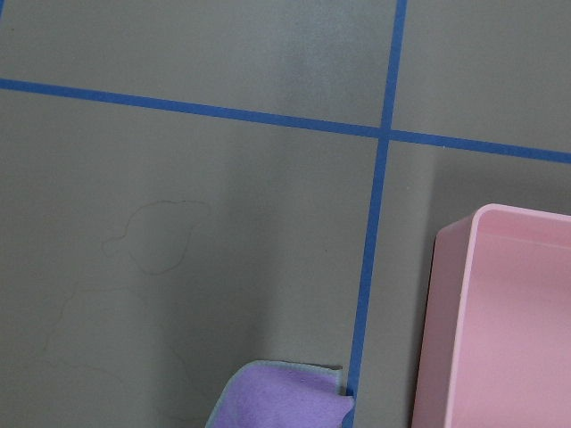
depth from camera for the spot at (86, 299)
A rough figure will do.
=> 0.39m or so.
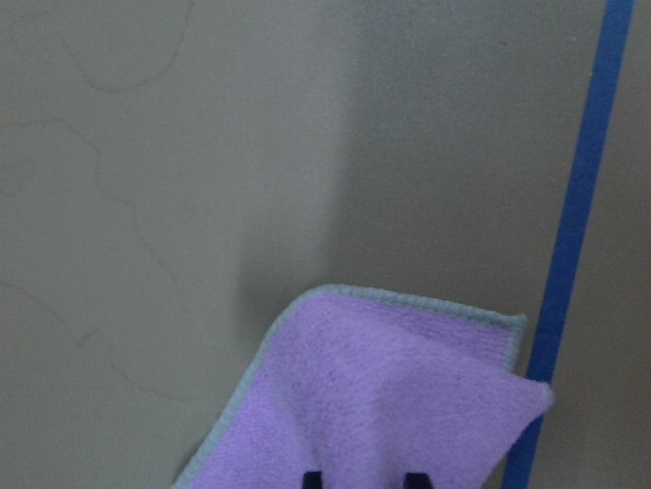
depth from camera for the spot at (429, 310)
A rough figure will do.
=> 0.19m or so.
